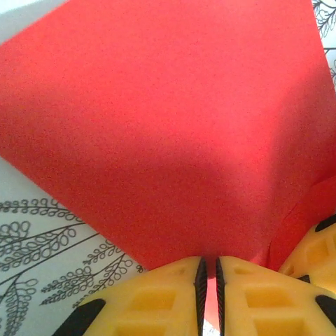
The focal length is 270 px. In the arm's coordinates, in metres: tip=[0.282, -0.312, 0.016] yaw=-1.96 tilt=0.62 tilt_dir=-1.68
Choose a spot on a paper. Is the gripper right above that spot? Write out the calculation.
Paper: at (168, 119)
Going straight down, the gripper lands at: (209, 268)
Offset right in the picture ≈ -0.013 m
Offset up in the picture ≈ 0.052 m
Picture right, in the arm's axes = (cos(yaw), sin(yaw)) = (cos(-1.96), sin(-1.96)) = (-0.379, -0.925)
Picture up, in the arm's axes = (-sin(yaw), cos(yaw)) = (0.925, -0.379)
Move = offset right · picture right + offset up · picture up = -0.013 · (-0.379, -0.925) + 0.052 · (0.925, -0.379) = (0.053, -0.008) m
Goal = tip + move = (0.282, -0.312) + (0.053, -0.008) = (0.335, -0.320) m
Distance to move = √(0.053² + (-0.008)²) = 0.054 m
Lined up (within 0.02 m)? 0.054 ≥ 0.02, so no
